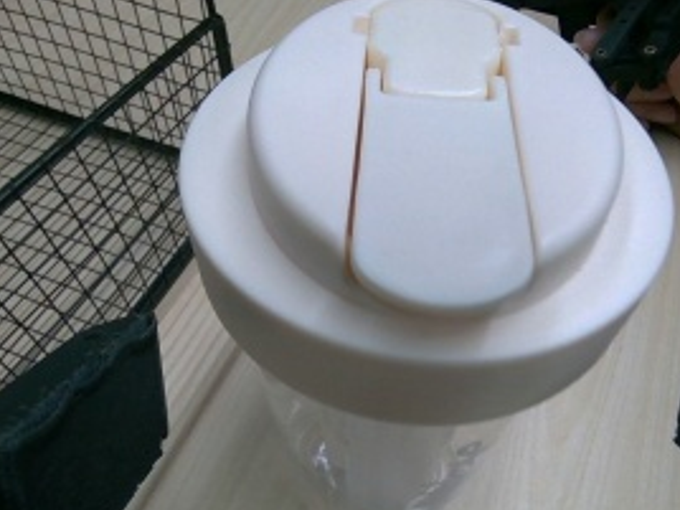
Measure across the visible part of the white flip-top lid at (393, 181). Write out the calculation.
Real size ≈ 7.4 cm
Edges: (278, 45), (564, 382)
Size in the image = √((564 - 278)² + (382 - 45)²) = 442 px
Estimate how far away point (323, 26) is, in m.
0.101
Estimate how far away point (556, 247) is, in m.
0.075
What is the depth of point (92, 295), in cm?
27.3
